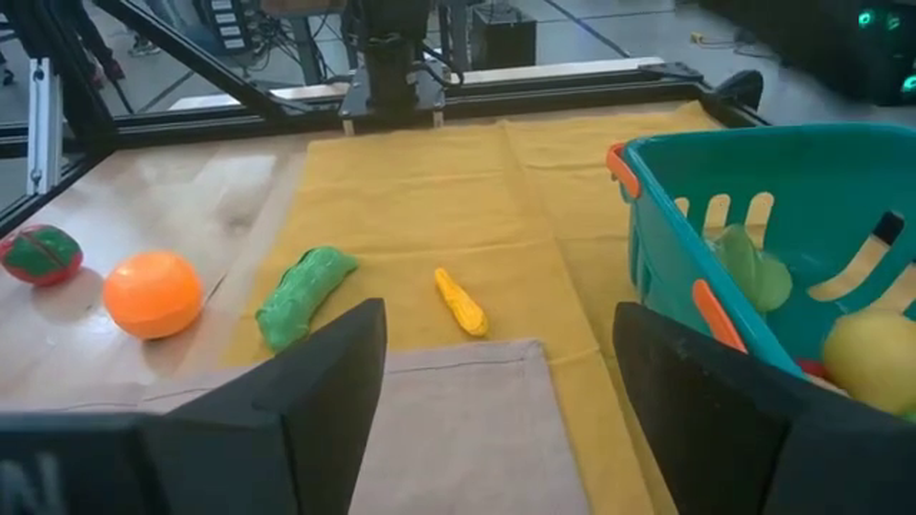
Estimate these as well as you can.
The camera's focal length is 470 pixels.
If this photo were printed on thin paper and viewed from the printed side, on which side would the dimpled orange at pixel x=150, y=291 be: left or right?
a. right
b. left
=> b
Measured horizontally, which side edge of the photo is a shorter distance from the dimpled orange at pixel x=150, y=291: right or left?
a. right
b. left
=> b
